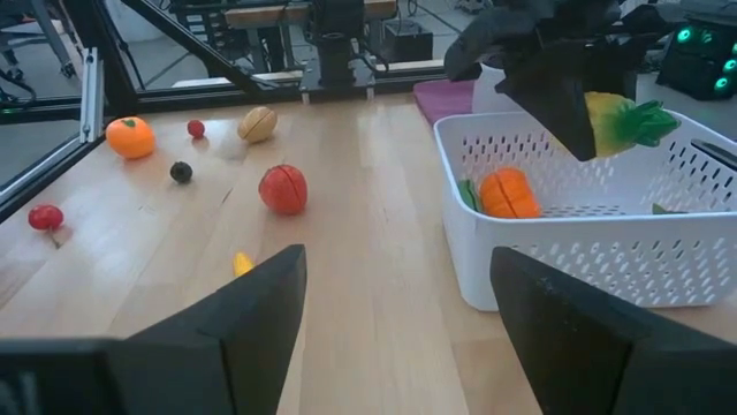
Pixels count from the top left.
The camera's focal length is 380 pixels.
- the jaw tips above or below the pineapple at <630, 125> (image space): below
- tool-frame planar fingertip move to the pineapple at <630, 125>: right 16 centimetres, then up 2 centimetres
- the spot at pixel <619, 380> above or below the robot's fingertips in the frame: below
